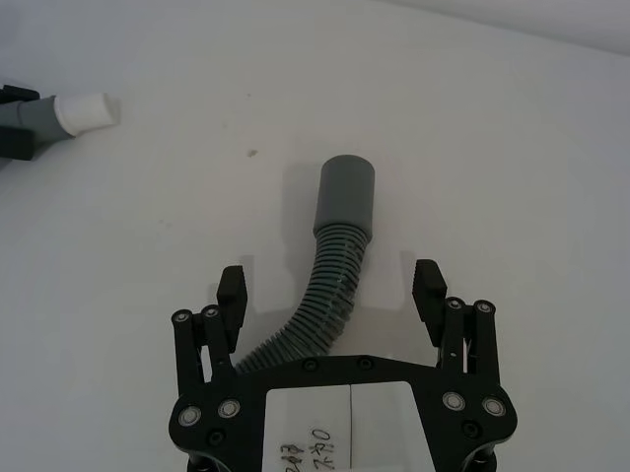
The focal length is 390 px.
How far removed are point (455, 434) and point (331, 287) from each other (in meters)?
0.067

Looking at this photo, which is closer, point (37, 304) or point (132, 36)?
point (37, 304)

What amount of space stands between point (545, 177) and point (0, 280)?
0.922 feet

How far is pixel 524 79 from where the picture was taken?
0.214m

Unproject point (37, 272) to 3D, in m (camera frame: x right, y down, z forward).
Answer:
(-0.143, 0.019, 0.198)

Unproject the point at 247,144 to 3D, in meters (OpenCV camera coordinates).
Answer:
(-0.037, -0.051, 0.215)

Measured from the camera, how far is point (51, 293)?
193mm

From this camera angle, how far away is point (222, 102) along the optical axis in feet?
0.759

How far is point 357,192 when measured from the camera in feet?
0.536

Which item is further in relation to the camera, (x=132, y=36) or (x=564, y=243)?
(x=132, y=36)

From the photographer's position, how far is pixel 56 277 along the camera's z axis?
7.70 inches

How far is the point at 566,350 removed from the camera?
5.98 inches

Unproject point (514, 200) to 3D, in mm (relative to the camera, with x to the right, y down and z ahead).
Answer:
(97, -17, 187)

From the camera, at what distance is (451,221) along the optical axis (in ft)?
0.597

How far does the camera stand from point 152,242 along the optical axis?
0.646ft

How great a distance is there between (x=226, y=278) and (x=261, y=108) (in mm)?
112

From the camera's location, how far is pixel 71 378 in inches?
6.78

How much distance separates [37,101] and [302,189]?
0.535 feet

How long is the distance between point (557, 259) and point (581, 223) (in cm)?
2.4

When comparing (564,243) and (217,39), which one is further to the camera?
(217,39)

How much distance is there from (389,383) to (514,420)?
0.109ft
